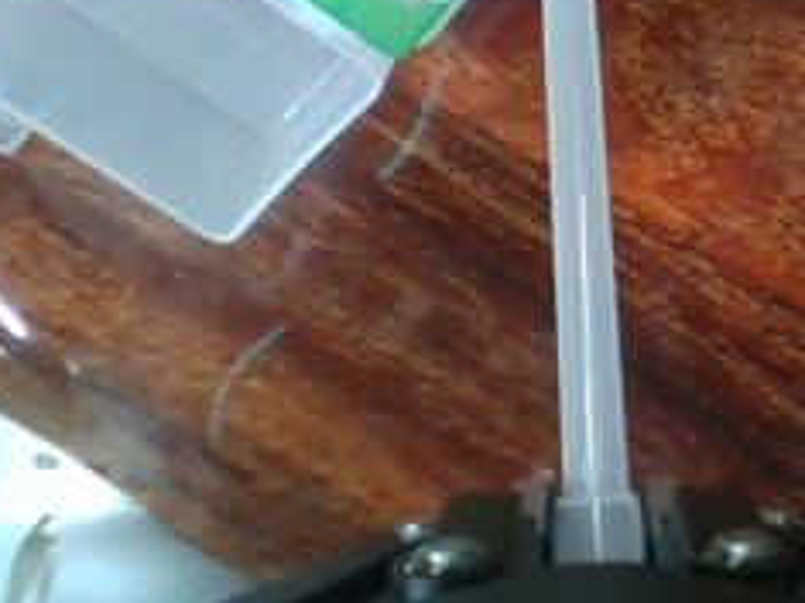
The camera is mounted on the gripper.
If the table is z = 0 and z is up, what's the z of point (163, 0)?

6.1 cm.

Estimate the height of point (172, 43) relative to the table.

6.1 cm.

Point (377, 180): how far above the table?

0.0 cm.

